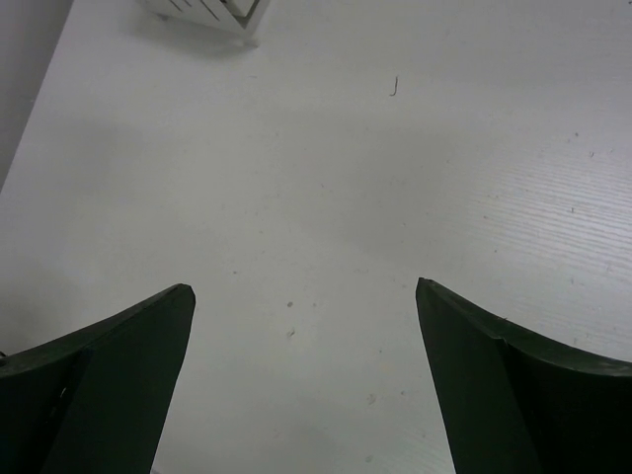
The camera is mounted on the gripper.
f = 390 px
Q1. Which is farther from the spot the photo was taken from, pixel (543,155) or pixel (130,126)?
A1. pixel (130,126)

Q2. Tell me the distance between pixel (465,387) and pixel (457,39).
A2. 33.7 cm

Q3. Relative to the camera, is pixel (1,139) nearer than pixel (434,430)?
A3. no

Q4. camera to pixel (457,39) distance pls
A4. 34.5 cm

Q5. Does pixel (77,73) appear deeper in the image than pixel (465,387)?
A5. yes

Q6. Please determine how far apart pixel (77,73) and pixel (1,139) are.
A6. 17.6 cm

